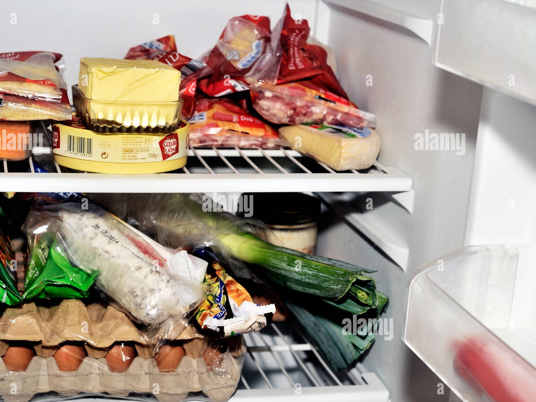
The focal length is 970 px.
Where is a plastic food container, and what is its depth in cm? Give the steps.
Location: (118, 149)
Edge pixels: (52, 145), (186, 153)
Size in the image = √((186 − 52)² + (153 − 145)²) = 134 px
True size ≈ 13.3 cm
Depth = focal length × true size / size in the image = 970 × 13.3 / 134 = 96.3 cm
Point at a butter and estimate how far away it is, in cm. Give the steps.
Location: (128, 96)
Edge pixels: (71, 88), (181, 104)
Size in the image = √((181 − 71)² + (104 − 88)²) = 111 px
True size ≈ 10.8 cm
Depth = focal length × true size / size in the image = 970 × 10.8 / 111 = 94.4 cm
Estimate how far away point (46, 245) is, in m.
0.995
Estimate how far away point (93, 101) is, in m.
0.937
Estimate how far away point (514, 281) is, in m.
0.823
